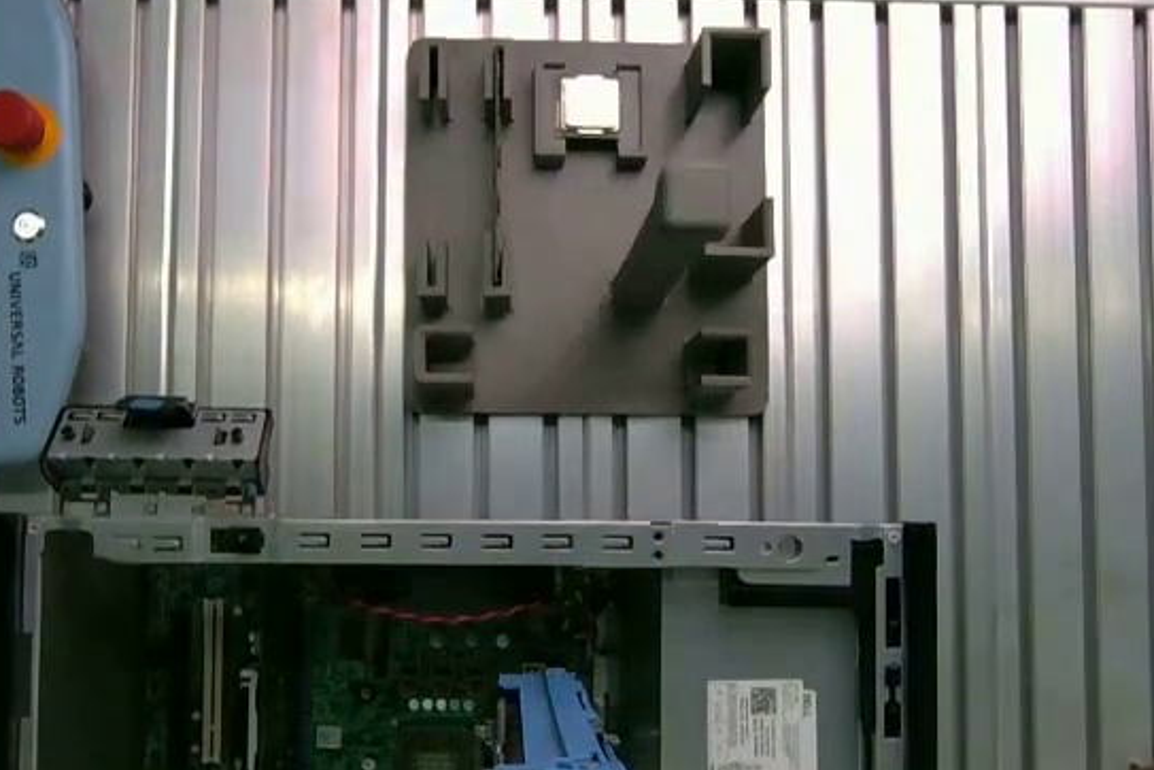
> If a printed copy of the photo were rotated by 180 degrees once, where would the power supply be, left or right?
left
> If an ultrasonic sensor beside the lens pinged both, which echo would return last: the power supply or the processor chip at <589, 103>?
the processor chip
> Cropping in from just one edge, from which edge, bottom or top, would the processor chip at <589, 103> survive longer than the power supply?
bottom
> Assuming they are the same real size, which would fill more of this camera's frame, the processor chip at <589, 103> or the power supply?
the power supply
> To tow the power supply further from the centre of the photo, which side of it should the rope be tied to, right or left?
right
